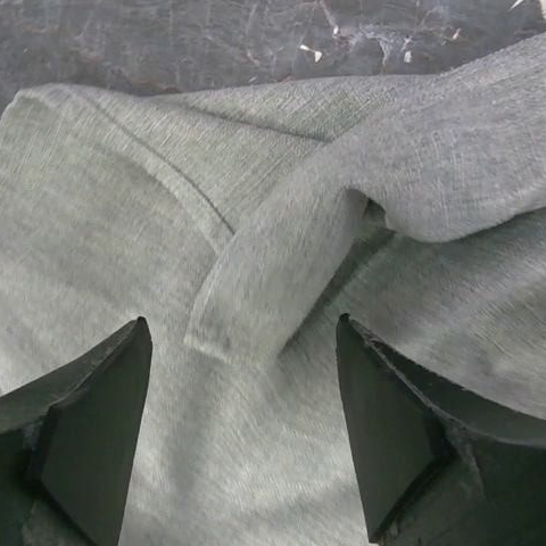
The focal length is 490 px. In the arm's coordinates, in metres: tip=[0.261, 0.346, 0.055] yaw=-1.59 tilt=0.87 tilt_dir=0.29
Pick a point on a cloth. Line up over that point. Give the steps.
Cloth: at (482, 205)
Going straight down, the gripper lands at: (261, 320)
Gap right in the picture ≈ 0.066 m
Gap up in the picture ≈ 0.037 m
Picture right, in the arm's axes = (cos(yaw), sin(yaw)) = (cos(-1.59), sin(-1.59)) = (-0.019, -1.000)
Picture up, in the arm's axes = (-sin(yaw), cos(yaw)) = (1.000, -0.019)
Move = gap right * picture right + gap up * picture up = 0.066 * (-0.019, -1.000) + 0.037 * (1.000, -0.019) = (0.036, -0.067) m
New position = tip + move = (0.261, 0.346) + (0.036, -0.067) = (0.297, 0.279) m
Distance to move = sqrt(0.036^2 + (-0.067)^2) = 0.076 m
Lined up before moving (within 0.02 m)? 0.076 >= 0.02, so no
